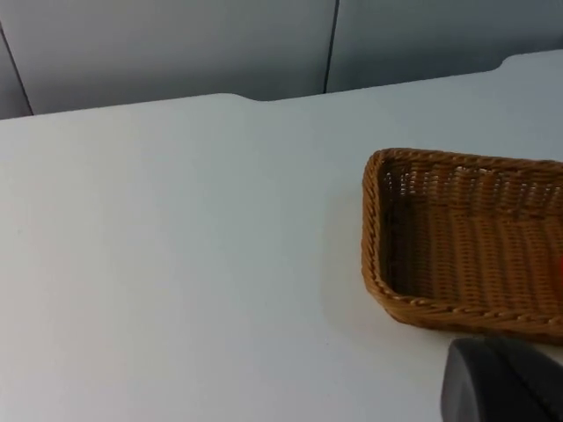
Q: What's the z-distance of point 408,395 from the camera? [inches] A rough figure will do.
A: 18 in.
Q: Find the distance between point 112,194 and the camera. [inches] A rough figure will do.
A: 23 in.
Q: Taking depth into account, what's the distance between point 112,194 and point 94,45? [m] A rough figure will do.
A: 0.22 m.
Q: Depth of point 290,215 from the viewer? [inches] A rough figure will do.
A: 23 in.
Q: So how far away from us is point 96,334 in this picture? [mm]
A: 467 mm.
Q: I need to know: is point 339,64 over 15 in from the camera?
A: Yep.
